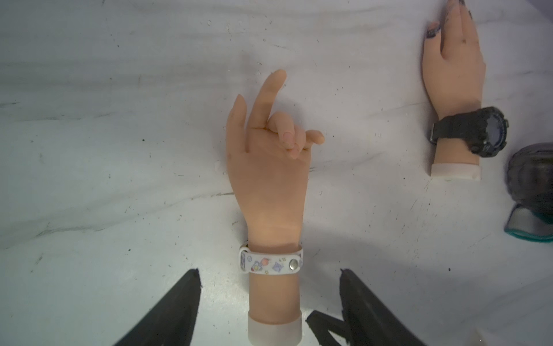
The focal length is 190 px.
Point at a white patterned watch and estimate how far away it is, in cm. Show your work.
Location: (256, 263)
Endpoints: (239, 257), (302, 261)
Size in pixels = √((302 - 239)² + (261 - 257)²) = 63 px
True size ≈ 5.7 cm
Depth = focal length · true size / size in pixels = 190 · 5.7 / 63 = 17.2 cm
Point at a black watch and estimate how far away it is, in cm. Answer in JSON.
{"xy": [481, 126], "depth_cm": 21.9}
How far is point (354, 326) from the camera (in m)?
0.082
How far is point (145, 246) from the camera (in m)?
0.189
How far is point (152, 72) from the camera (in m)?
0.194
